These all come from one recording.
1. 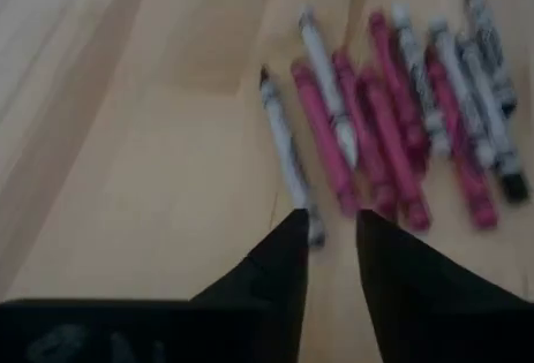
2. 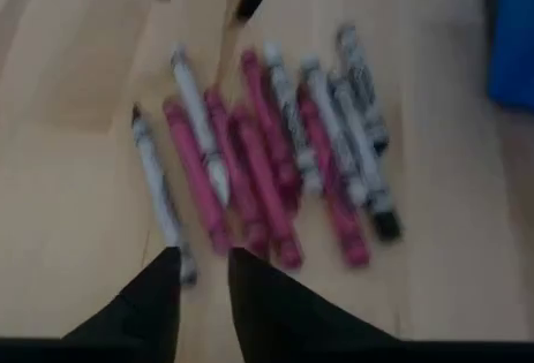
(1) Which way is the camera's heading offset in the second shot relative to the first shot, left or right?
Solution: right
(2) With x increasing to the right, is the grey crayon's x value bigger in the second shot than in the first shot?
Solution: no
